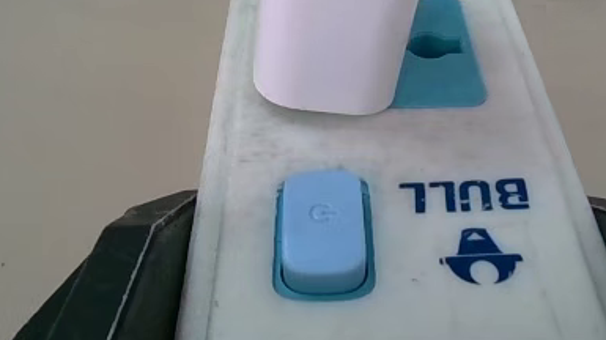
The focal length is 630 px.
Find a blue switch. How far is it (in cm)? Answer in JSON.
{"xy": [318, 232], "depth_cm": 8.0}
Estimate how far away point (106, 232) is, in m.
0.08
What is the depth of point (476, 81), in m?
0.10
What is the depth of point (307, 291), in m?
0.08
